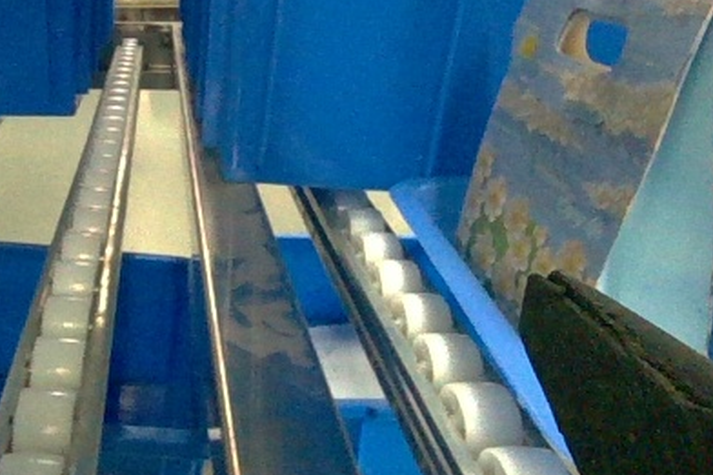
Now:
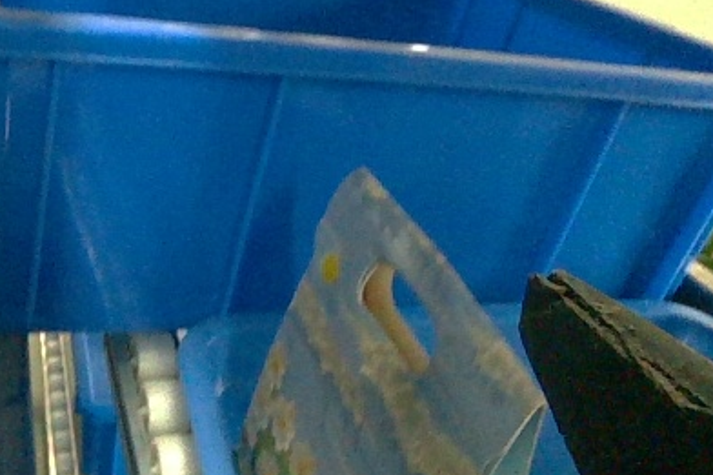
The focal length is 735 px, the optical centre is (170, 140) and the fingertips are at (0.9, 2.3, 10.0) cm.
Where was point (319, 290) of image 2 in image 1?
[519, 70]
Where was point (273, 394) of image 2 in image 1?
[483, 184]
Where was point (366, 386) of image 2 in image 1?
[571, 108]
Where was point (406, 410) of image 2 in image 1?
[608, 95]
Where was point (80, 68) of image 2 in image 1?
out of view
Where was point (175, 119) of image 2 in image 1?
out of view
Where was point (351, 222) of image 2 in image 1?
[544, 3]
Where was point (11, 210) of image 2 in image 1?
[248, 59]
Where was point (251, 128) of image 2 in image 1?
out of view
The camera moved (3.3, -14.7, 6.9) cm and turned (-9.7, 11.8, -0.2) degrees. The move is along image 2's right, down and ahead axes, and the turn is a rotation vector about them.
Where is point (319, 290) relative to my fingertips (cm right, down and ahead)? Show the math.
Match in image 1: (519, 70)
Lens distortion: small
Corrected for the turn = (519, 70) rotated by (9.7, -11.8, 0.2) degrees = (355, -48)
Shift in y = -48 - 290 = -338 px
Pixels from centre = -48 - 140 = -188 px
Depth = (focal length * move down - pixels from centre * move ahead) / shift = (735 * (-14.7) - (-188) * 6.9) / (-338) = (-10804.5 - (-1297.2)) / (-338) = -9507.3 / (-338) = 28.1 cm
Right of the camera = (x - centre x) * depth / focal length = (319 - 170) * 28.1 / 735 = 5.7 cm
Down from the camera = (y - centre y) * depth / focal length = (290 - 140) * 28.1 / 735 = 5.7 cm
Offset = (right, down, depth) - fingertips = (5.7, 5.7, 28.1) - (0.9, 2.3, 10.0) = (4.8, 3.4, 18.1) cm
Between the fingers? no
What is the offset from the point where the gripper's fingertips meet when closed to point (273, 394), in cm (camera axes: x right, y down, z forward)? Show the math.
Match in image 1: (483, 184)
Lens distortion: small
Corrected for the turn = (483, 184) rotated by (9.7, -11.8, 0.2) degrees = (317, 61)
Shift in y = 61 - 394 = -333 px
Pixels from centre = 61 - 140 = -79 px
Depth = (focal length * move down - pixels from centre * move ahead) / shift = (735 * (-14.7) - (-79) * 6.9) / (-333) = (-10804.5 - (-545.1)) / (-333) = -10259.4 / (-333) = 30.8 cm
Right of the camera = (x - centre x) * depth / focal length = (273 - 170) * 30.8 / 735 = 4.3 cm
Down from the camera = (y - centre y) * depth / focal length = (394 - 140) * 30.8 / 735 = 10.6 cm
Offset = (right, down, depth) - fingertips = (4.3, 10.6, 30.8) - (0.9, 2.3, 10.0) = (3.4, 8.3, 20.8) cm
Between the fingers? no
